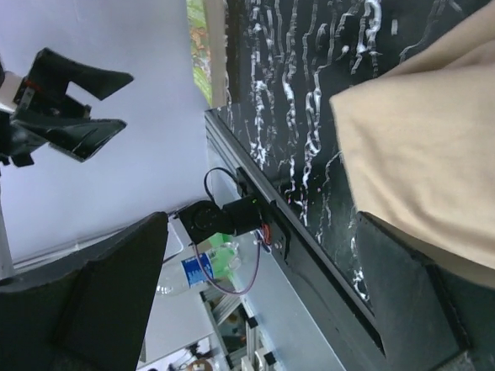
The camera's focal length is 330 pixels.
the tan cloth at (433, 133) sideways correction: Right 10.3 cm
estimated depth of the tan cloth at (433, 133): 19.5 cm
